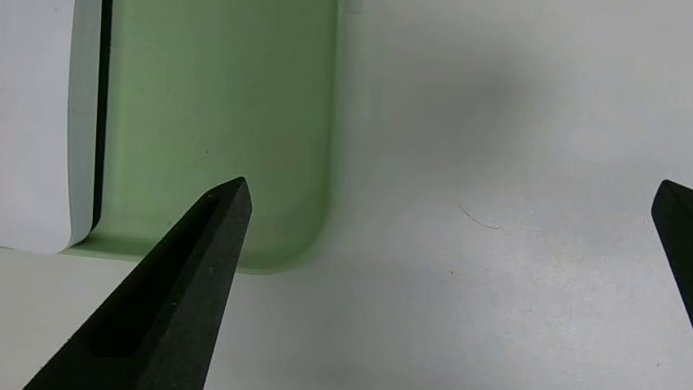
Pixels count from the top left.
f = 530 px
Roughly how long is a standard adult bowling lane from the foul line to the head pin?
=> It is about 18 metres, or 60 feet, long.
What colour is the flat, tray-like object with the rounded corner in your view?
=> Green
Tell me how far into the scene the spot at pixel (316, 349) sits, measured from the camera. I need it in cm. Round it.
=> 24 centimetres
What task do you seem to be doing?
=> Unclear, perhaps reaching toward the work surface
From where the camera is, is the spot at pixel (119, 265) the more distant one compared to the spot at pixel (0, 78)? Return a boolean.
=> True
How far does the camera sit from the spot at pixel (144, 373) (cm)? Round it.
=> 8 centimetres
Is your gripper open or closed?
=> Open
